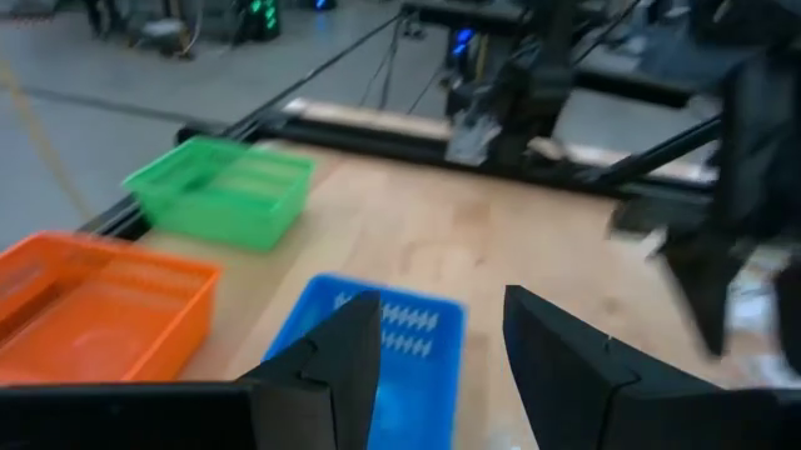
### The gripper tips — how far from the blue plastic tray at pixel <421, 318>? No need to be exact. Tell me briefly.
19 centimetres.

